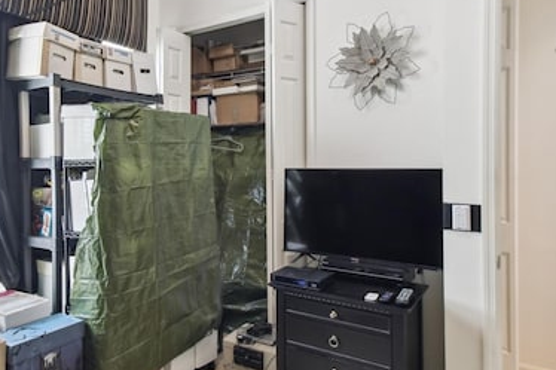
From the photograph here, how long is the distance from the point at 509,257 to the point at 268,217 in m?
1.47

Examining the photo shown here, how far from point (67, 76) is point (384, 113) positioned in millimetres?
1822

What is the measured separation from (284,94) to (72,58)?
1.29 m

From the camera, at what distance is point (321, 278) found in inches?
92.2

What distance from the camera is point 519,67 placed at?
2.79 metres

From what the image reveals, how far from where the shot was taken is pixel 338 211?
2.49 metres

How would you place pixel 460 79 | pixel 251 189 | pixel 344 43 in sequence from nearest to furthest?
pixel 460 79 → pixel 344 43 → pixel 251 189

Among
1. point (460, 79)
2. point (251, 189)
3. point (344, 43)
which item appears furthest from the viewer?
point (251, 189)

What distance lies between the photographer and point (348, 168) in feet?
8.39

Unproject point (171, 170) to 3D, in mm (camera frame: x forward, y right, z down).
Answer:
(2450, -623, -90)

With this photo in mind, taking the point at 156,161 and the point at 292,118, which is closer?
the point at 156,161

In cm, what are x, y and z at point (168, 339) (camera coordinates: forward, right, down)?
(244, -62, 86)

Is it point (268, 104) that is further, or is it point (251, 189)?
point (251, 189)

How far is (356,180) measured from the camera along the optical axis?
2430 millimetres

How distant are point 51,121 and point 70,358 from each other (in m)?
1.20

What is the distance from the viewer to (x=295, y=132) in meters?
2.82

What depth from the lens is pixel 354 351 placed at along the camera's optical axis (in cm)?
219

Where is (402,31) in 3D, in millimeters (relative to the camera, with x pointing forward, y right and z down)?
(2489, 696, -880)

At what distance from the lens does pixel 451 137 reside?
6.97 ft

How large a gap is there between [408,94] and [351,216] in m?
0.76

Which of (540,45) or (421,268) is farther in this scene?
(540,45)

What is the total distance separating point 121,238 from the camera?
2.13 m

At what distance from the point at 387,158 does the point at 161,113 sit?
133 centimetres
